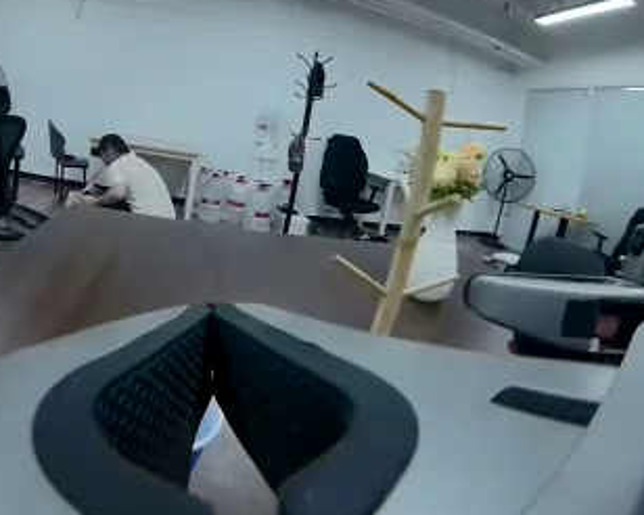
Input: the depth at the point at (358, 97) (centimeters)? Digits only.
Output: 359
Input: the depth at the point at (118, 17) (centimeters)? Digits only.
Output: 219
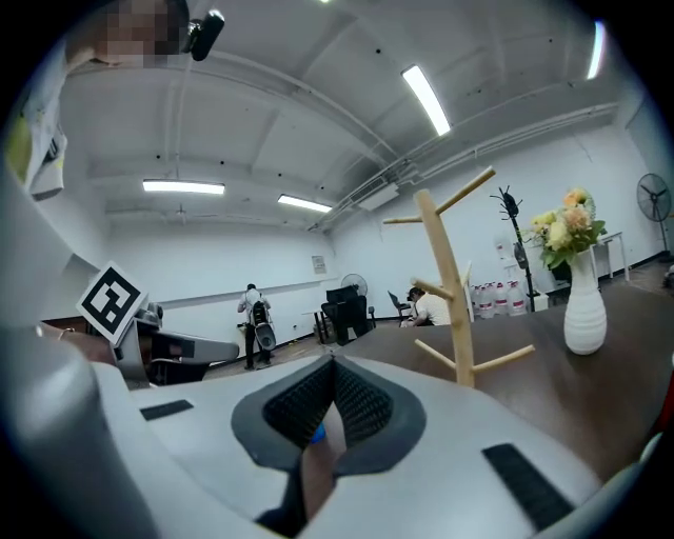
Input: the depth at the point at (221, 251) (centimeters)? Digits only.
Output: 293
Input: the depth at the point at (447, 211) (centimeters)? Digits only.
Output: 264
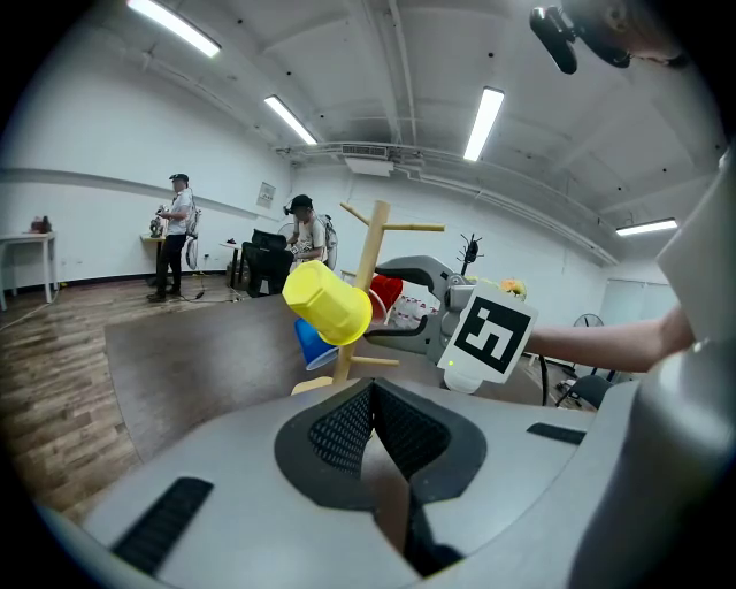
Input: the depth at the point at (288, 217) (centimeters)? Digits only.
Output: 396
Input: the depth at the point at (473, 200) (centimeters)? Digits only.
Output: 291
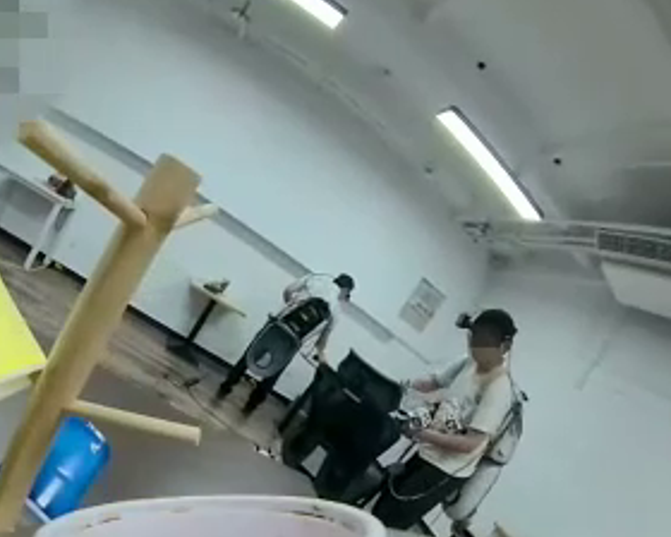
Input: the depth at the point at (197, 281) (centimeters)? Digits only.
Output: 353
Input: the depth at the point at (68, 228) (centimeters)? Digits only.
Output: 303
